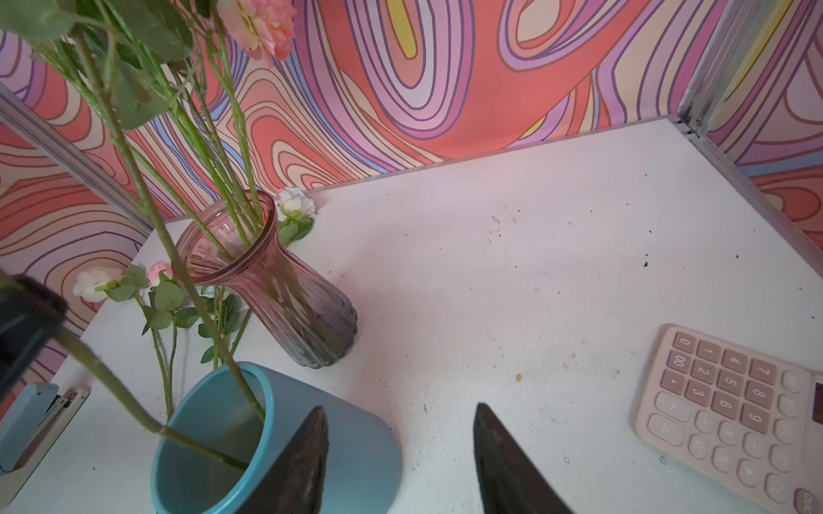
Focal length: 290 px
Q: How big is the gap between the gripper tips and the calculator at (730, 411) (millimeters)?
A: Close to 333 mm.
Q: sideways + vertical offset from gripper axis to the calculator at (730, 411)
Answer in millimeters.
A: Go 285 mm right and 134 mm down.
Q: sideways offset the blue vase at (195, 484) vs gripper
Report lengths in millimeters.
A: Estimate: 115 mm left.
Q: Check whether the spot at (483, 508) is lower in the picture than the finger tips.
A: Yes.
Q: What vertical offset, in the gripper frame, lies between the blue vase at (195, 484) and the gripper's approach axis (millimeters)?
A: Around 93 mm down, I think.
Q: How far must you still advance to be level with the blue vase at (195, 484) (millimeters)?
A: About 28 mm along the axis.
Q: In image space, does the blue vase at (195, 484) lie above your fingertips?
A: No.
